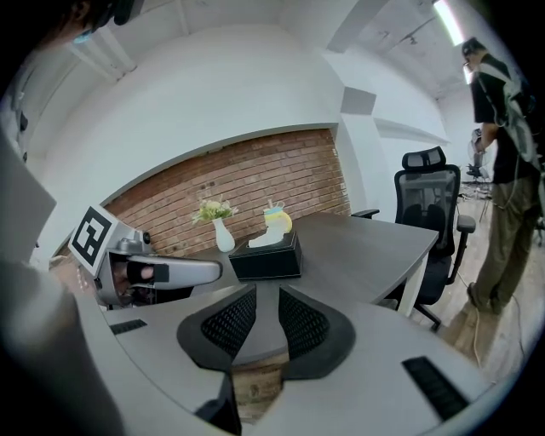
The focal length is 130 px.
How far away does the point at (234,192) sit from the point where this was shot? Use inches. Return JSON. -> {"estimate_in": 35.3}
Between the tissue box located at (265,258) and the point at (278,180), what's closest to the camera? Return JSON. -> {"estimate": "tissue box located at (265,258)"}
depth of the point at (222,215)
Use inches. Return JSON. -> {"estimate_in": 28.1}
